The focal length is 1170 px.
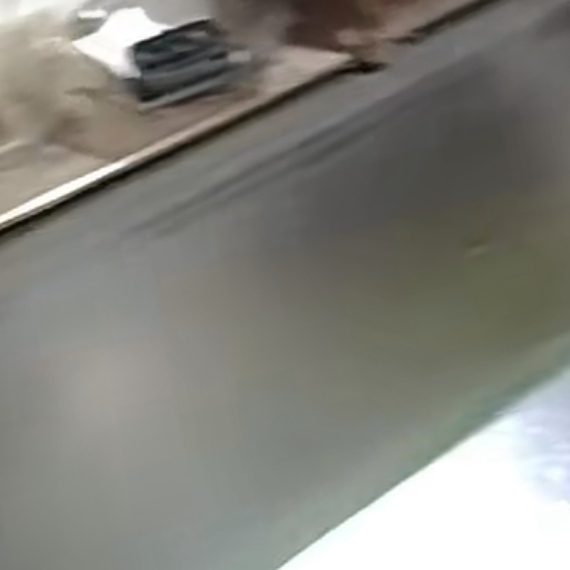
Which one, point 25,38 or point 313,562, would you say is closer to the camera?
point 313,562

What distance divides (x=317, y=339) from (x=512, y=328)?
0.324 m

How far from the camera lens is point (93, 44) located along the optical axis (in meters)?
1.294

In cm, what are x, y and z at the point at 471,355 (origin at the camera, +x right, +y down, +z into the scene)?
(28.9, 10.7, 187.6)

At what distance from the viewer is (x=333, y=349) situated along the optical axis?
1.970 m

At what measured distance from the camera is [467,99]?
1.660 metres

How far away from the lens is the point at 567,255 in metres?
1.756

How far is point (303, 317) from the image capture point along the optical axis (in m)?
1.969

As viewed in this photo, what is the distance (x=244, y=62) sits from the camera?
1.285 m

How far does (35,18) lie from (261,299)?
2.664 feet

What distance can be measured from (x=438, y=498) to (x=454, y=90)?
0.900 meters

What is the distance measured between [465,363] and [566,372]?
37.98 inches

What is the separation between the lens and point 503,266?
1795mm

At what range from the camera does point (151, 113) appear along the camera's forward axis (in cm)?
125.3

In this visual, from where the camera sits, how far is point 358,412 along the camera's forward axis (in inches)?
78.10

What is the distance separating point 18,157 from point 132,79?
161mm

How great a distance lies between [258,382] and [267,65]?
0.845 metres

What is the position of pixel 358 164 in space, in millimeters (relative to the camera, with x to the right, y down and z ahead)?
(114, -188, 1820)

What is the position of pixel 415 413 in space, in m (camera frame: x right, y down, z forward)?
(0.207, 0.203, 1.936)
